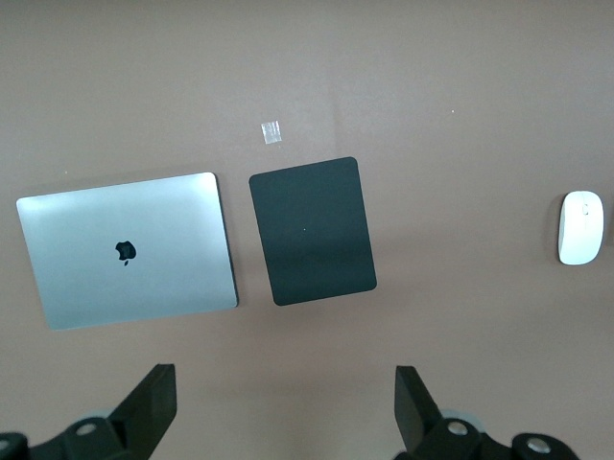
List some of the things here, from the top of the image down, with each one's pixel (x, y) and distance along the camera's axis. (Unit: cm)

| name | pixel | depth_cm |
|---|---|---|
| clear tape piece | [271, 133] | 54.7 |
| white computer mouse | [581, 220] | 55.6 |
| black mouse pad | [312, 222] | 56.9 |
| silver laptop | [155, 248] | 56.8 |

